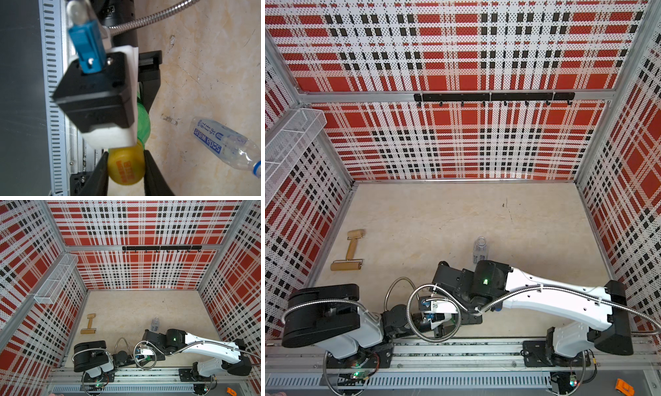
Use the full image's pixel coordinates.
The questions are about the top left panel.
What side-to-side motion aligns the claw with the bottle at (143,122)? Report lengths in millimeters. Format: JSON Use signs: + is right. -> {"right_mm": 19}
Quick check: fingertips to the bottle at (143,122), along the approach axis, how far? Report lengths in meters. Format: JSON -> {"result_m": 0.040}
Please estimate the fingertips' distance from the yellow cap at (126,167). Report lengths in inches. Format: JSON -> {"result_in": 0.7}
